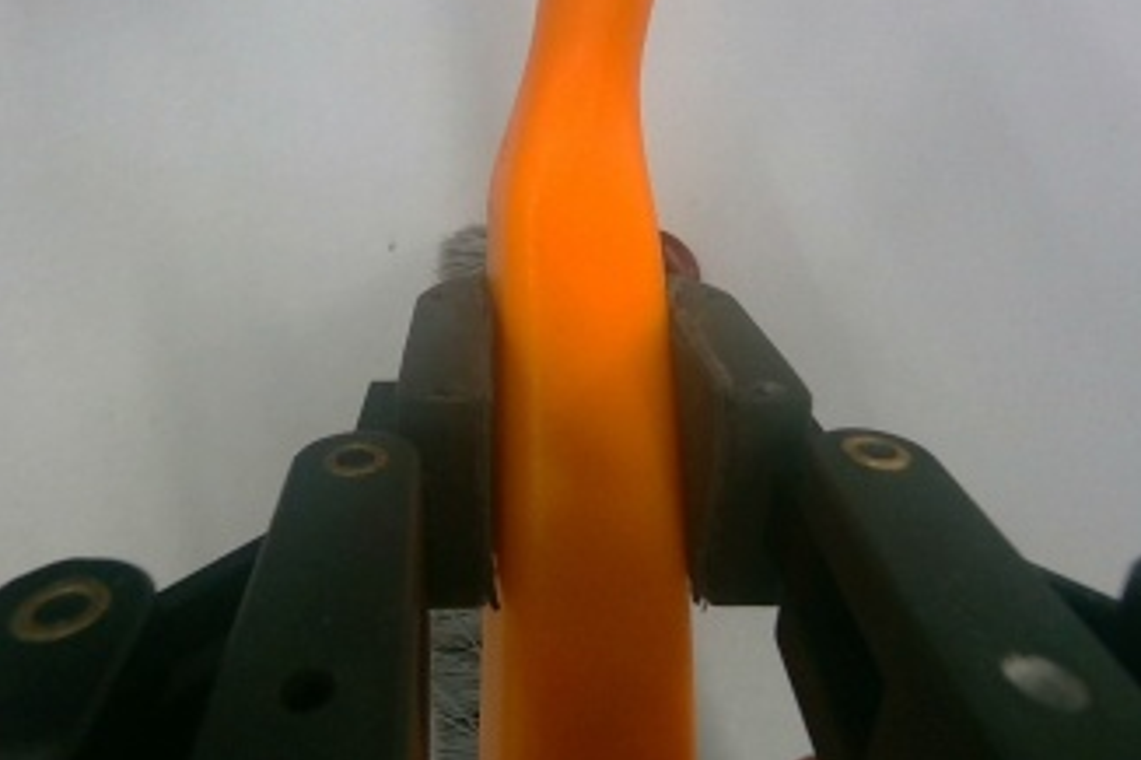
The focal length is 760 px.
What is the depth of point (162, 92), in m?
0.183
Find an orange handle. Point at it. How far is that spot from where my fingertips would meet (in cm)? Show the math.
Where the fingertips would meet: at (572, 408), depth ≈ 11.2 cm
Orange handle: at (589, 691), depth ≈ 7.9 cm
Forward = object depth - fingertip depth = 7.9 - 11.2 = -3.3 cm
Right of the fingertips ≈ -0.1 cm
Down from the fingertips ≈ 2.7 cm
Distance = √(forward² + right² + down²) = √((-3.3)² + (-0.1)² + 2.7²) = 4.3 cm
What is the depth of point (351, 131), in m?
0.175
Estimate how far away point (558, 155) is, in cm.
8.2
